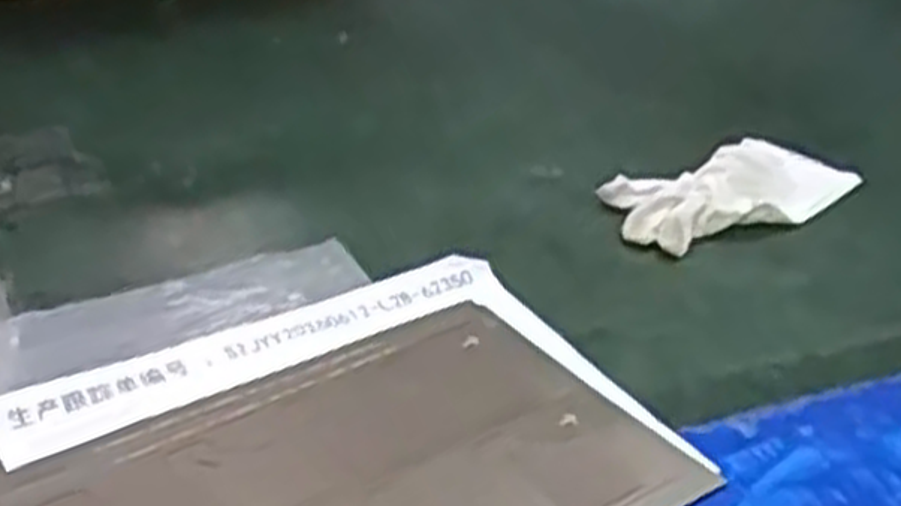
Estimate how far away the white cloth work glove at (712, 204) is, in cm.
78.3
